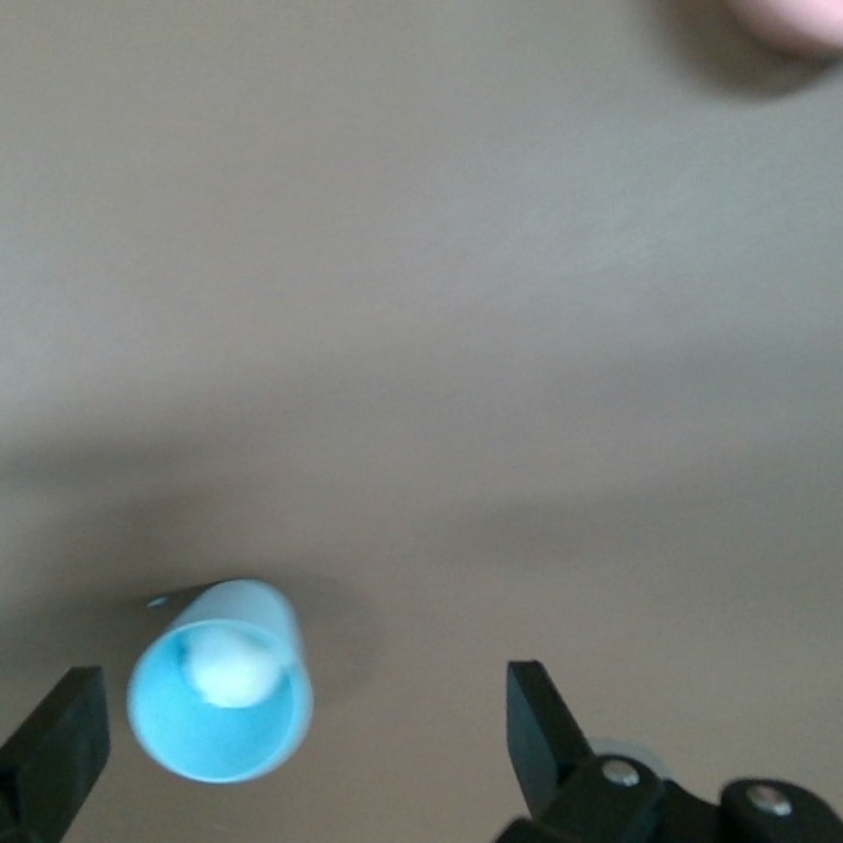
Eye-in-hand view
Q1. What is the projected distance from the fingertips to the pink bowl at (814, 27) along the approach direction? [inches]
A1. In the gripper's forward direction, the gap from the tips to the pink bowl at (814, 27) measures 6.3 in.

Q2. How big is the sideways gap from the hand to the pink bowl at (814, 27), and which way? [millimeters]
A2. Laterally, the pink bowl at (814, 27) lies away from the gripper tips by 216 mm right.

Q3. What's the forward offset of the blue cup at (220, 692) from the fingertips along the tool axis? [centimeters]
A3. For the fingertips to be even with the blue cup at (220, 692), the arm must advance 16.9 cm.

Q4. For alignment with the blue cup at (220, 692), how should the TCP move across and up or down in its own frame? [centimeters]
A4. To center the blue cup at (220, 692) on the tool axis, the gripper moves 5.6 cm left and 9.6 cm down.

